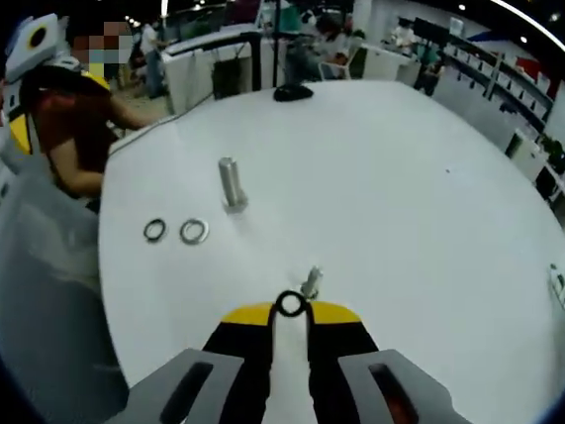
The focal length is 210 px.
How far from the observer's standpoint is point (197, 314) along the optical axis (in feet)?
0.551

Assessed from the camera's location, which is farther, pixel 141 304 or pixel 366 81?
pixel 366 81

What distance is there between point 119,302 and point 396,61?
358.2 centimetres

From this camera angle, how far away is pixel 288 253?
0.698 feet

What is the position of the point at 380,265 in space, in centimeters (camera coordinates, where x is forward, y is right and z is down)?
(20.3, 10.5, 5.8)

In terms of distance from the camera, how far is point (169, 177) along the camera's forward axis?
28.3cm

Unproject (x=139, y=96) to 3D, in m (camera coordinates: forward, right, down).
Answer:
(2.748, -2.633, -2.106)

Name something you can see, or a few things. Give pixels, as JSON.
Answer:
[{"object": "small washer", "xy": [291, 306]}]

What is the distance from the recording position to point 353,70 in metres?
2.521

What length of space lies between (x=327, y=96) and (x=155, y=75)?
3392 mm

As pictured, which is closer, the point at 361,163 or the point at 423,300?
the point at 423,300

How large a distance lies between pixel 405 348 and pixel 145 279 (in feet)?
0.900

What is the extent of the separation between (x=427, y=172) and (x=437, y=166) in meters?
0.051

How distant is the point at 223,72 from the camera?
5.483ft

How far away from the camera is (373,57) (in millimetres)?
2247

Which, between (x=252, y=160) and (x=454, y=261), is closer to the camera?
(x=454, y=261)

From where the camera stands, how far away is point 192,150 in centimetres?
32.6

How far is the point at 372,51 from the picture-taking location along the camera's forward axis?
7.119 feet
